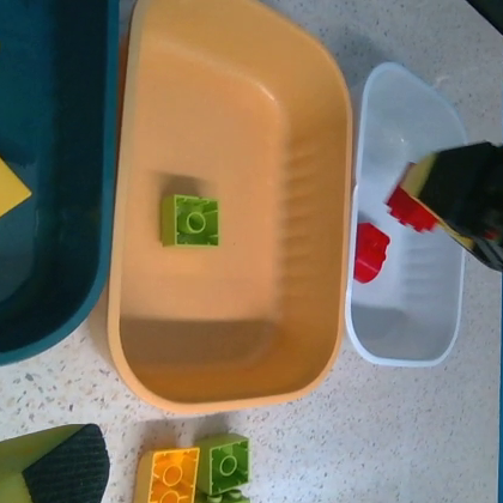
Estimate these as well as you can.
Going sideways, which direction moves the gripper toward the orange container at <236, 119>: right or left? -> Left.
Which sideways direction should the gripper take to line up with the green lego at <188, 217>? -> Left.
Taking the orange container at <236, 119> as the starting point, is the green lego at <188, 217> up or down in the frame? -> Down.
